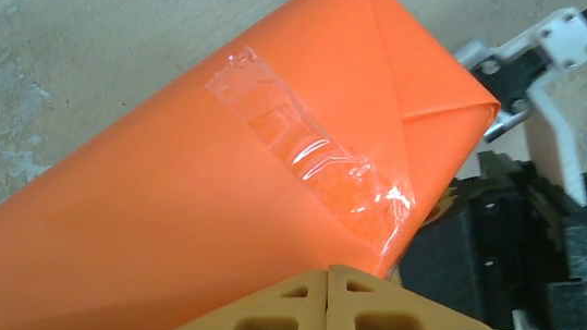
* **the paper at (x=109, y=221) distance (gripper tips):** 47 mm.
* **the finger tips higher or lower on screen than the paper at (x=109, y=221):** Lower.
